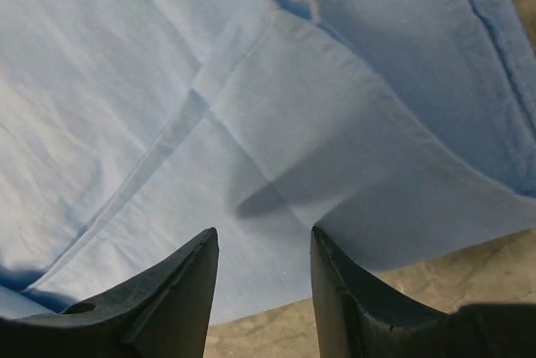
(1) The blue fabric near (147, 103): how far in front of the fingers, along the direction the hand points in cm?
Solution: about 4.2 centimeters
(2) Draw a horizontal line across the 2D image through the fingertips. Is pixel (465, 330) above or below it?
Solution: below
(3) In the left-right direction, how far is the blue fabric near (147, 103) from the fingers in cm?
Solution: 4.6 centimeters left
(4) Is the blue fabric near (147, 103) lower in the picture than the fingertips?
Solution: no
